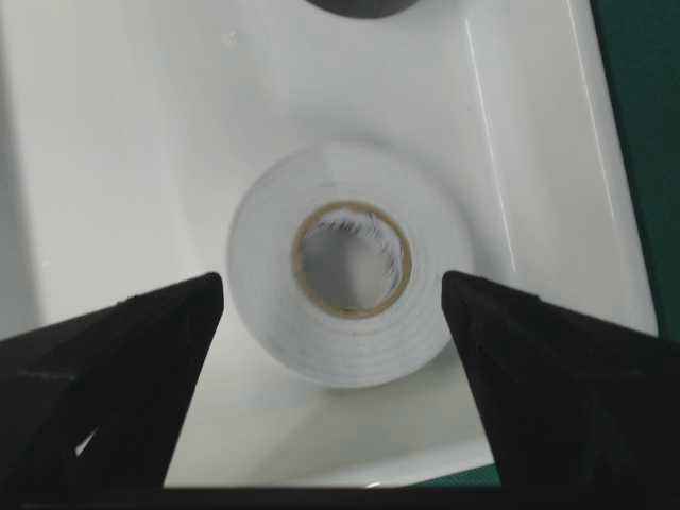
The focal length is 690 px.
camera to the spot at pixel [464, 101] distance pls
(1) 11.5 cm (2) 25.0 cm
2
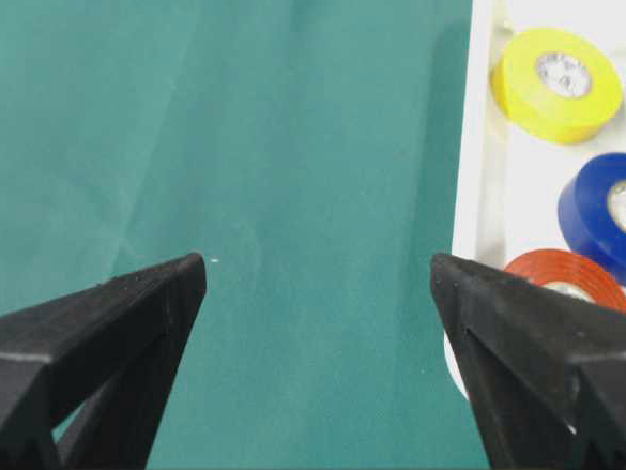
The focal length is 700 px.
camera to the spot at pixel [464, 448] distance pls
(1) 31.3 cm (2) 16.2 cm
1
